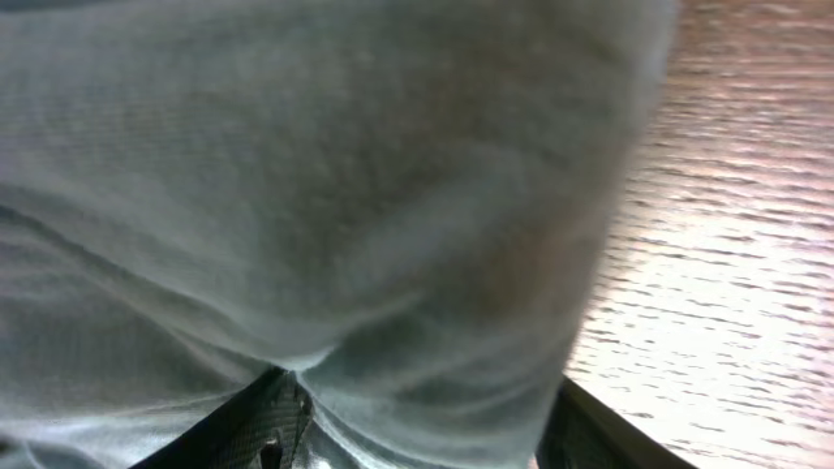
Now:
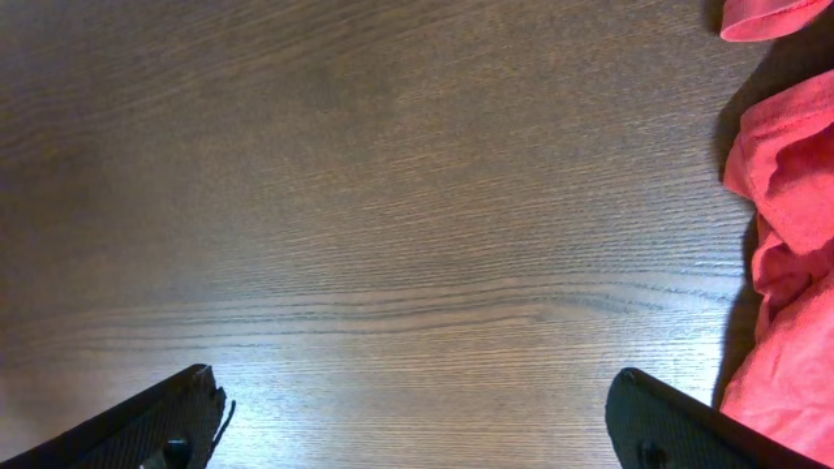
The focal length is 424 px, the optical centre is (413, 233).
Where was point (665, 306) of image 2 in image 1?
out of view
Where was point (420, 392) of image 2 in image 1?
out of view
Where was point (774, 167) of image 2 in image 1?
out of view
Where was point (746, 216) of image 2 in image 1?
out of view
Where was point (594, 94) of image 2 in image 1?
out of view
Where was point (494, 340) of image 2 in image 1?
out of view
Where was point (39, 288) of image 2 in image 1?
out of view
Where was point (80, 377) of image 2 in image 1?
out of view
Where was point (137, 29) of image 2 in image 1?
out of view
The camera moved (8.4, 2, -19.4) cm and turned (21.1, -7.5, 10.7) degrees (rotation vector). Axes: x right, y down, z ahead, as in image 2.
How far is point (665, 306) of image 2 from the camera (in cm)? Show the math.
Match in image 1: out of view, so can't triangulate
Depth by eye ~ 22.2 cm
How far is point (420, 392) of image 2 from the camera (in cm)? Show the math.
Match in image 1: out of view, so can't triangulate
Depth by eye ~ 27.5 cm
